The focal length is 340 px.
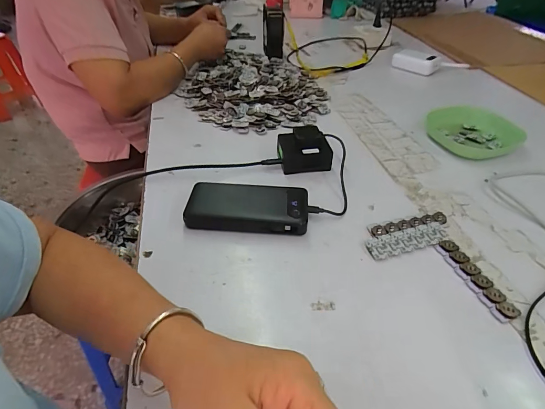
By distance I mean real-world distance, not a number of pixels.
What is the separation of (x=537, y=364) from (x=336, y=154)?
355mm

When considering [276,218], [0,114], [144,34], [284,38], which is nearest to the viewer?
[276,218]

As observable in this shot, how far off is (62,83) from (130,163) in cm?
22.4

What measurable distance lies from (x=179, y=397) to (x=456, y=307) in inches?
11.73

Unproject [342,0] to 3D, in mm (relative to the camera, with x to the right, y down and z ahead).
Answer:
(297, -862, 1437)

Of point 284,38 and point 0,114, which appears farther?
point 0,114

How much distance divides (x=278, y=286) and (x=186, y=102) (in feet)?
1.583

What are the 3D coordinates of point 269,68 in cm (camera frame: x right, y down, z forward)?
(-0.8, -32.4, 80.6)

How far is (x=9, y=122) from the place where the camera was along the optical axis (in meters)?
2.196

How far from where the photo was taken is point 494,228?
44.5 centimetres

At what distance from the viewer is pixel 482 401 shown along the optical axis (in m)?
0.292

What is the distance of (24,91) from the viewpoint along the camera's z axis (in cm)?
224.2

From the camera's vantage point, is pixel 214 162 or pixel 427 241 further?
pixel 214 162

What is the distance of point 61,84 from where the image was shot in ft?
2.403

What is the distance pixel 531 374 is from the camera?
0.306 metres

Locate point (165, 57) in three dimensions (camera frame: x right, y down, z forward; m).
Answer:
(-0.231, -0.315, 0.728)

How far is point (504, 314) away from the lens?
1.145 feet

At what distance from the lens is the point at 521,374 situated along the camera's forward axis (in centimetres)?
30.5

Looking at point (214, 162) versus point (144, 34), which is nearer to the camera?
point (214, 162)

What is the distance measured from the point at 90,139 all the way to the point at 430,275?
78.7 centimetres

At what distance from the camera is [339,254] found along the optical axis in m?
0.409

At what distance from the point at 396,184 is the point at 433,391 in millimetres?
294

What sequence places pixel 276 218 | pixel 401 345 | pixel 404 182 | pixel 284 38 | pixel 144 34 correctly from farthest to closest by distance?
pixel 284 38 → pixel 144 34 → pixel 404 182 → pixel 276 218 → pixel 401 345
